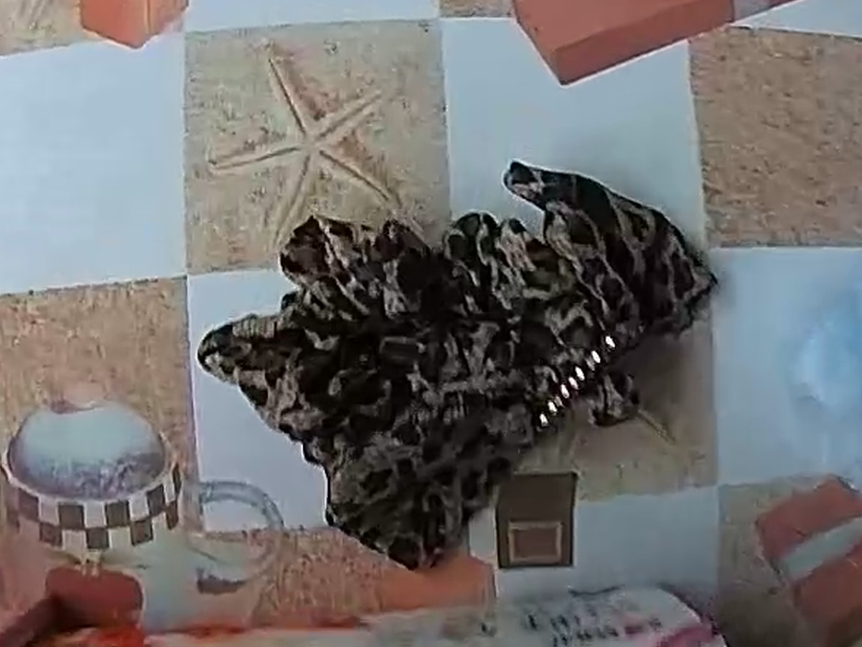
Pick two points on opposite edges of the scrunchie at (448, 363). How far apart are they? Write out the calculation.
True size ≈ 9.3 cm
Edges: (301, 456), (623, 194)
Apparent size = √((623 - 301)² + (456 - 194)²) = 415 px
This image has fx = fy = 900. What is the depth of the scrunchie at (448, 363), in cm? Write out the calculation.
Depth = focal length · true size / apparent size = 900 · 9.3 / 415 = 20.2 cm
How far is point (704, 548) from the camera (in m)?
0.23
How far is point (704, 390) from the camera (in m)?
0.23
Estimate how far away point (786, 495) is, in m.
0.23
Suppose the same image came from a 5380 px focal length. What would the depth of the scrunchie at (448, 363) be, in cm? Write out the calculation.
Depth = focal length · true size / apparent size = 5380 · 9.3 / 415 = 120.6 cm
